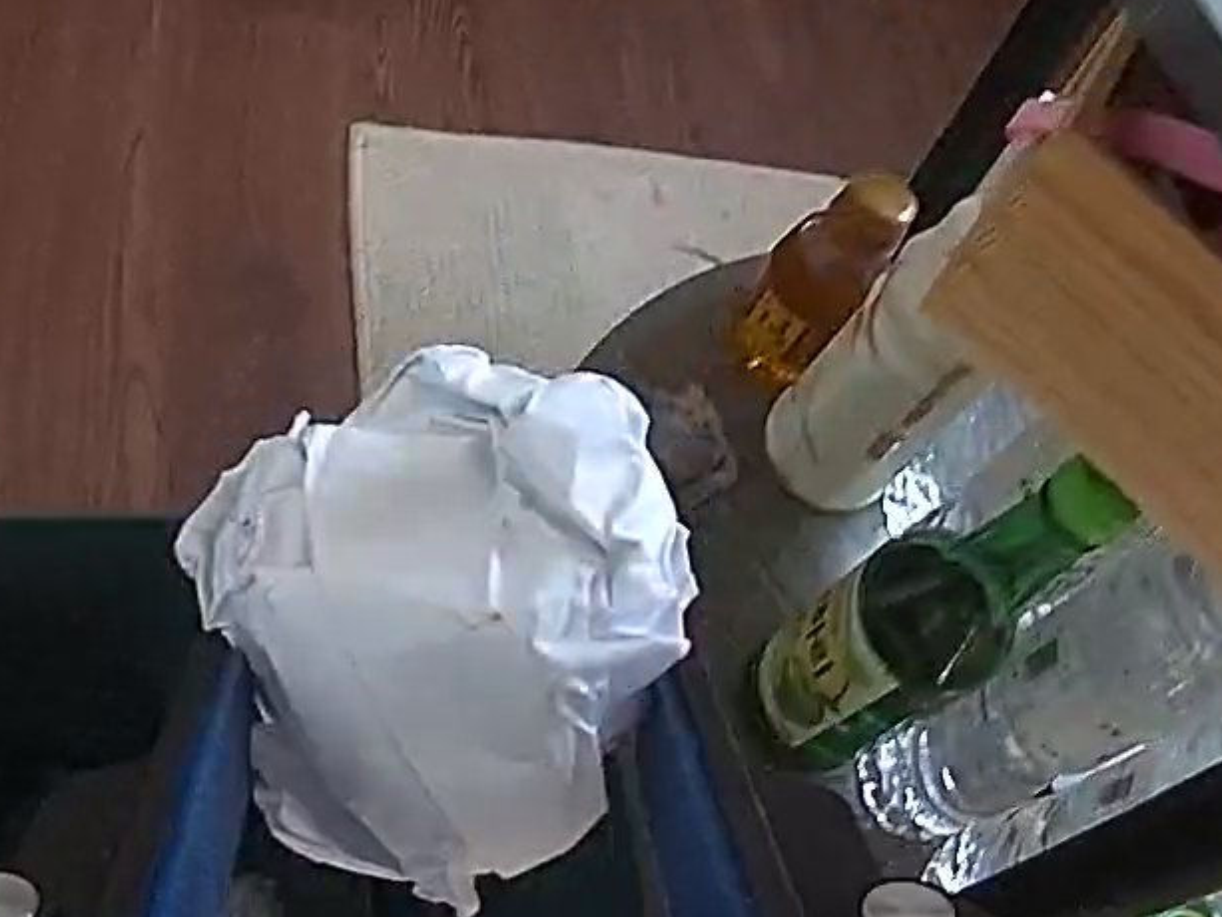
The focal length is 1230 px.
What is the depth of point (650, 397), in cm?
56.0
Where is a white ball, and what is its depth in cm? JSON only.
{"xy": [453, 620], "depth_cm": 10.9}
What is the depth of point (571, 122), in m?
0.840
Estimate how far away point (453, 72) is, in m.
0.842
